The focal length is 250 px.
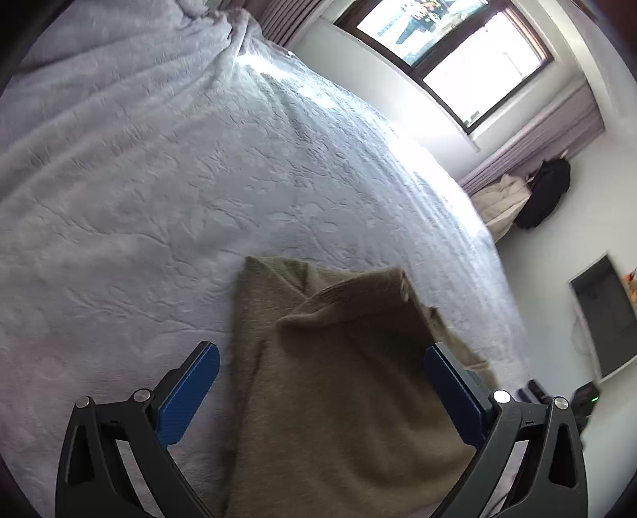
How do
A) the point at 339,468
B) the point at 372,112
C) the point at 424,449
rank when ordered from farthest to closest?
the point at 372,112
the point at 424,449
the point at 339,468

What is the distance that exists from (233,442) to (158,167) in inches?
10.07

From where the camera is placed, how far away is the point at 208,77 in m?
0.346

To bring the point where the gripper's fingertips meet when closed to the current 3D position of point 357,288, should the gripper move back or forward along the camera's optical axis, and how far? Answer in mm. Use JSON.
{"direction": "forward", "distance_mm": 56}

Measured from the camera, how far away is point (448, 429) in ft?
0.621

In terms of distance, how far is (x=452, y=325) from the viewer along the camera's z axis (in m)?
0.363

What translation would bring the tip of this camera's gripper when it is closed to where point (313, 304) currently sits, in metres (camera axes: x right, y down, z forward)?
(-0.005, -0.011, 0.061)

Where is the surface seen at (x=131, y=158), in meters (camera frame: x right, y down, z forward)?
(-0.196, -0.120, 0.179)

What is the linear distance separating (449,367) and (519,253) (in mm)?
1937

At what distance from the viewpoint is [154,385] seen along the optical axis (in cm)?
11.6

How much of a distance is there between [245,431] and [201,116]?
0.385 metres

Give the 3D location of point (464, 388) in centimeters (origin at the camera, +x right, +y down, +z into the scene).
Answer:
(5.2, 4.1, 7.1)

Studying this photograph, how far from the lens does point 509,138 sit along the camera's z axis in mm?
1263

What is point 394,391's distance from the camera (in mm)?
196

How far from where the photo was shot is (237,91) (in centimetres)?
37.6

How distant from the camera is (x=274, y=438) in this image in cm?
12.9

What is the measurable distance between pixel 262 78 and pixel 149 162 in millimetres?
514

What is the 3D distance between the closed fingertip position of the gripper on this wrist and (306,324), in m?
0.055

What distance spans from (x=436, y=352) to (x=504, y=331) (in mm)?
602

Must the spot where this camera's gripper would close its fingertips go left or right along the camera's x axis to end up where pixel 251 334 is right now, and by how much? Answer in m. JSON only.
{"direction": "left", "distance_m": 0.048}

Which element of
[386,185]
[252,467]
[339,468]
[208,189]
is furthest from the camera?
[386,185]

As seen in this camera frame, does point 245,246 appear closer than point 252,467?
No

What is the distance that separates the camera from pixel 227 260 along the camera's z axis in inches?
7.81

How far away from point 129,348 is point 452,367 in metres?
0.177

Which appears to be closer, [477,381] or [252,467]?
[477,381]

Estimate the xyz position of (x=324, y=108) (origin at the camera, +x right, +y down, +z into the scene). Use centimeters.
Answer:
(1.3, -48.4, 60.3)

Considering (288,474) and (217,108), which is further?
(217,108)
